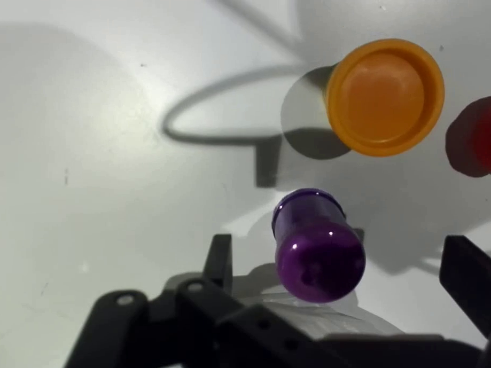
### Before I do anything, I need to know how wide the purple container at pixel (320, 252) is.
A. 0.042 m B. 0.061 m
A. 0.042 m

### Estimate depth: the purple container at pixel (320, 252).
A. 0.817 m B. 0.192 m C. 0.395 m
B. 0.192 m

